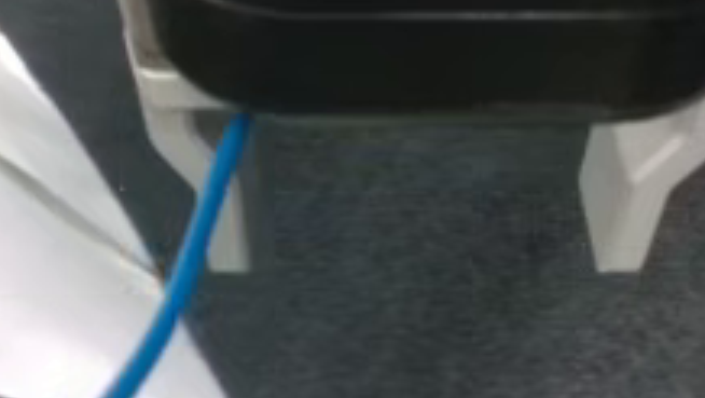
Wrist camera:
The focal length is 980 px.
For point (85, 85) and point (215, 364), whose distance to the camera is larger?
point (85, 85)

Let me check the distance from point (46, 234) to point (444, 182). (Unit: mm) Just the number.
242

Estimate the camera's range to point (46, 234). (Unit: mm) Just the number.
525

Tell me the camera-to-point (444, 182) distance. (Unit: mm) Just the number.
619

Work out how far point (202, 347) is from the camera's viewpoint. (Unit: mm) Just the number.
624

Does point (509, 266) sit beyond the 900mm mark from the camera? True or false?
false

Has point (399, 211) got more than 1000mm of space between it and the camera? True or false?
false

